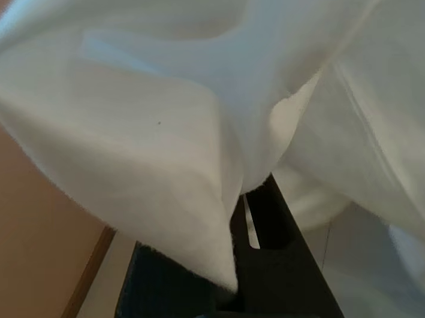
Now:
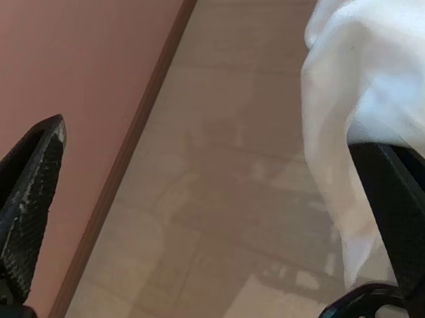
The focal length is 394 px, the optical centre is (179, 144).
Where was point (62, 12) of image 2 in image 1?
[20, 209]
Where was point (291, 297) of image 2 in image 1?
out of view
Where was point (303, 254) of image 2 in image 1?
out of view
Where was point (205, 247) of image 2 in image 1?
out of view
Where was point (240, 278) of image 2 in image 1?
out of view
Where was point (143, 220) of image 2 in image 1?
out of view
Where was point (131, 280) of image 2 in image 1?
out of view
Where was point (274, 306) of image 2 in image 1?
out of view
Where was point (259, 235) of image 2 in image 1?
out of view
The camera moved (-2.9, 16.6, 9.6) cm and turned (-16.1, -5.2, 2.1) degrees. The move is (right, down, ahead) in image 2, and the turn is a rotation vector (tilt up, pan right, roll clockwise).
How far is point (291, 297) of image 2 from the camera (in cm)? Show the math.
Same point in image 1: out of view, so can't triangulate
Depth: about 72.3 cm
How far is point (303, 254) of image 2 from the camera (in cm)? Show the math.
Same point in image 1: out of view, so can't triangulate
Depth: about 72.2 cm
